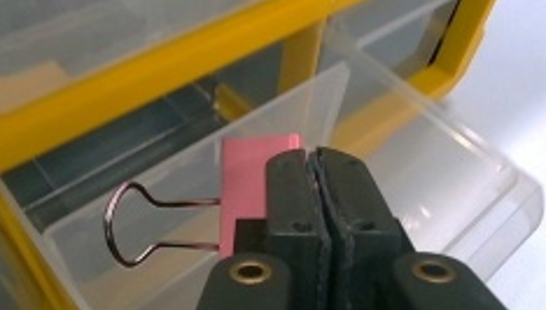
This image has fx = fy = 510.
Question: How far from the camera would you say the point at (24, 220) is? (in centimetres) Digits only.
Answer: 11.9

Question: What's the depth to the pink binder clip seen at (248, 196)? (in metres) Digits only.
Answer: 0.110

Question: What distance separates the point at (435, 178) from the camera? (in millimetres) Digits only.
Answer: 280

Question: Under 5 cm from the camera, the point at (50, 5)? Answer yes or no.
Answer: No.

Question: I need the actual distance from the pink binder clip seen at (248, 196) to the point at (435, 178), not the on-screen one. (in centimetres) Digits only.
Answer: 19.4

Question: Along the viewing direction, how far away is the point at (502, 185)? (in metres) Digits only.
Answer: 0.283

